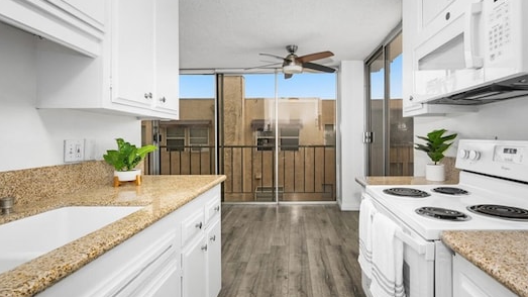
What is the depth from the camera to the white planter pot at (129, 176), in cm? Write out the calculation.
Opposite edges: (114, 176), (141, 174)
Physical span across the view ≈ 16.6 cm
Span in pixels = √((141 - 114)² + (176 - 174)²) = 27 px
Focal length ≈ 280 px
Distance from the camera = focal length · physical span / span in pixels = 280 · 16.6 / 27 = 172.1 cm
